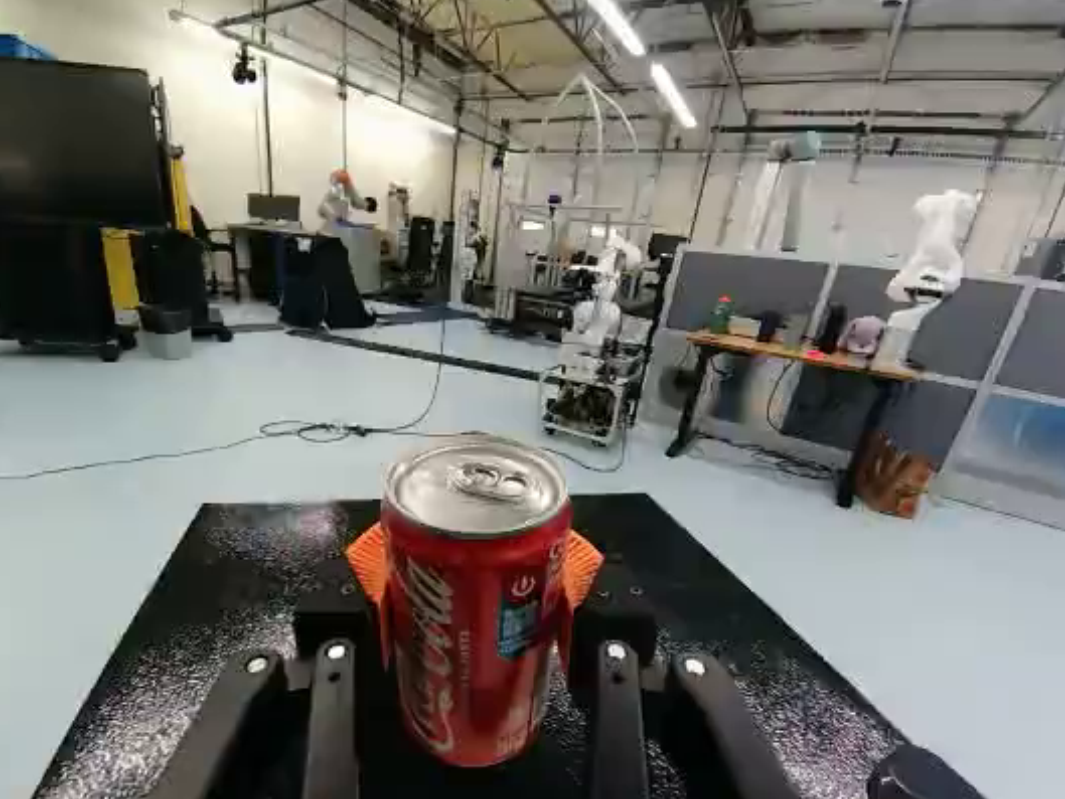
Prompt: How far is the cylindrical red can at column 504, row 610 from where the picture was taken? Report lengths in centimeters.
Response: Approximately 14 cm

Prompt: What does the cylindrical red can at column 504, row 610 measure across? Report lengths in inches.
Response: Approximately 2 in

